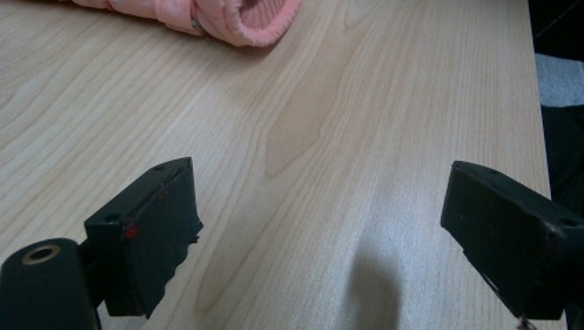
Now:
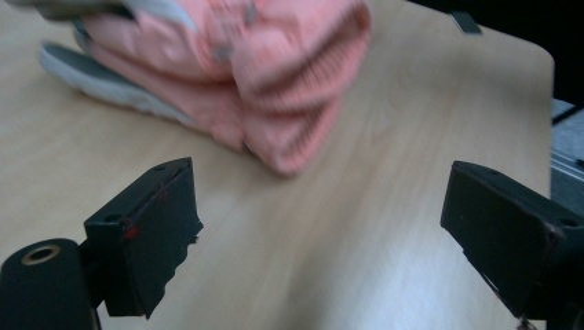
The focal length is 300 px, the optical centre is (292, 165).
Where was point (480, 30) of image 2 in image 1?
out of view
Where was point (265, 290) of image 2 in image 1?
[237, 168]
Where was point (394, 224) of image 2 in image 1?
[378, 100]
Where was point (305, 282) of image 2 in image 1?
[284, 157]
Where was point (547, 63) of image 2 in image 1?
out of view
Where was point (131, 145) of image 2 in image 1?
[56, 37]
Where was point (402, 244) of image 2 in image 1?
[389, 116]
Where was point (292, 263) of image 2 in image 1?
[267, 140]
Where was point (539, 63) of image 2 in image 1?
out of view
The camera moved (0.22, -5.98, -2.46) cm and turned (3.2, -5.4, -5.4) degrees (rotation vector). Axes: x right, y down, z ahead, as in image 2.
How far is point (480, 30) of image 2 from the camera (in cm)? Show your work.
In image 1: out of view, so can't triangulate
Depth by eye ≈ 33.9 cm
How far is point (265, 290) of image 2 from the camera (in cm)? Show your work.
In image 1: (237, 168)
Lens distortion: small
With the camera's turn undone = (237, 168) rotated by (-3.2, 5.4, 5.4) degrees = (265, 181)
Shift in y = 181 - 290 = -109 px
Pixels from centre = 181 - 165 = 16 px
Depth = (focal length · move down - pixels from centre · move ahead) / shift = (300 · (-5.98) - 16 · (-2.46)) / (-109) = (-1794 - (-39.36)) / (-109) = -1754.64 / (-109) = 16.1 cm
